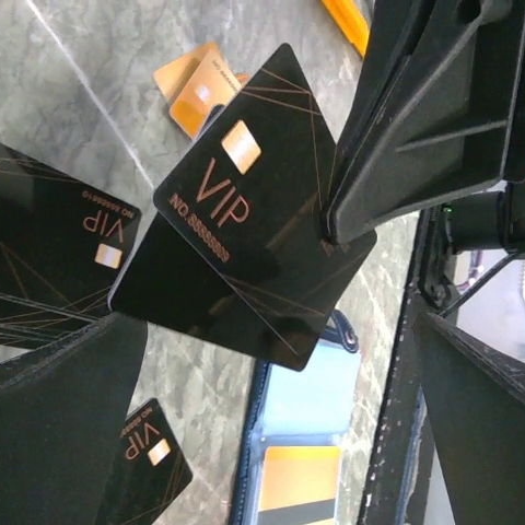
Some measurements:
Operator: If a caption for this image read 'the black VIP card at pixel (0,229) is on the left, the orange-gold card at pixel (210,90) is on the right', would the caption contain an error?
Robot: no
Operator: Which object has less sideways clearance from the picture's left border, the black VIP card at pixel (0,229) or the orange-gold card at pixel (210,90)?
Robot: the black VIP card
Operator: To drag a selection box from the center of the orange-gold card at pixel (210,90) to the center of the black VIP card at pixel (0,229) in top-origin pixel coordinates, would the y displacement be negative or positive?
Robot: positive
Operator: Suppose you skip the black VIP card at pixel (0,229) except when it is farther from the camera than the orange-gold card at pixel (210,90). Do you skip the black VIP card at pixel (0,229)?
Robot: yes
